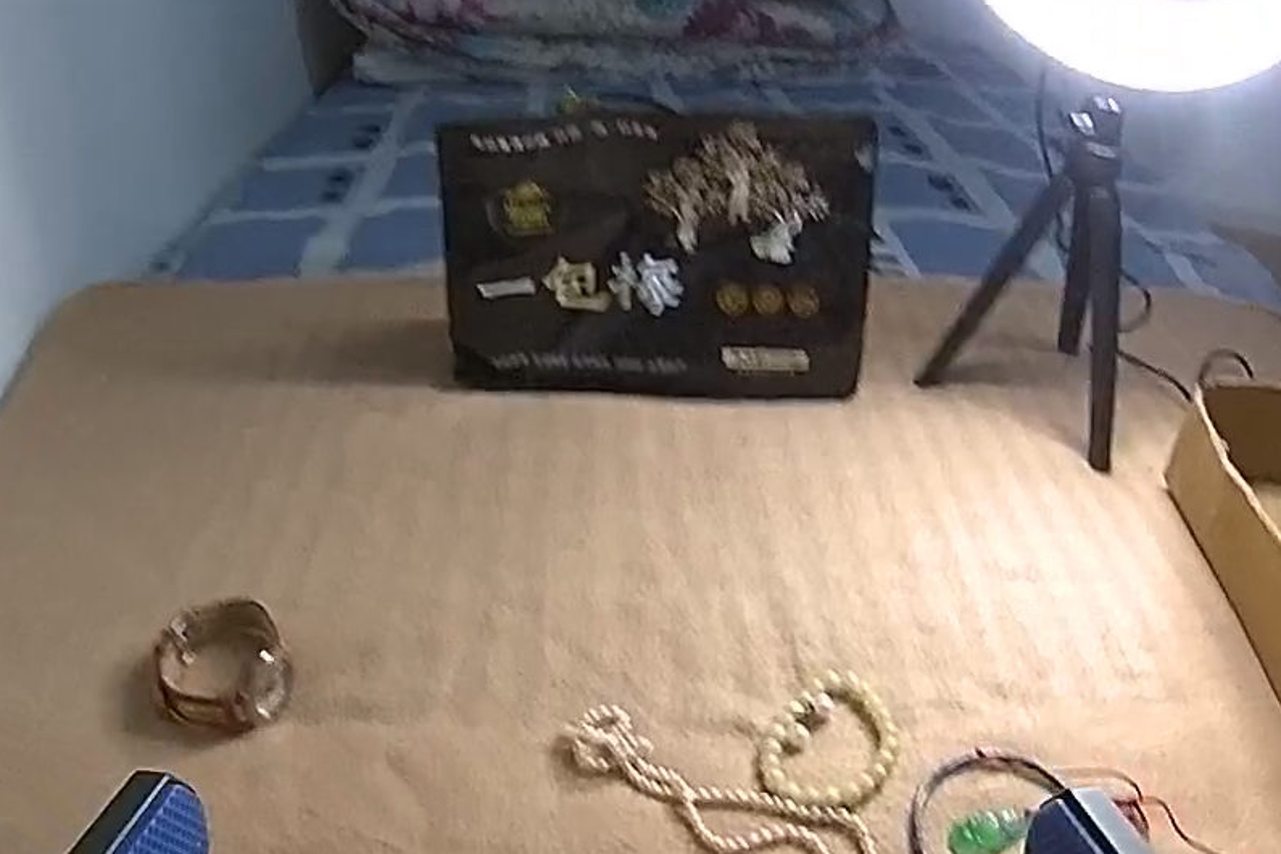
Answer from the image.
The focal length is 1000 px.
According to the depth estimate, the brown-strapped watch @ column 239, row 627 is 0.399 meters from the camera.
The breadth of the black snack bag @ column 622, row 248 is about 0.155 meters.
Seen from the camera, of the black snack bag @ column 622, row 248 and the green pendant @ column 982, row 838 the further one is the black snack bag.
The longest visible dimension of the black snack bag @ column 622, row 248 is 0.233 meters.
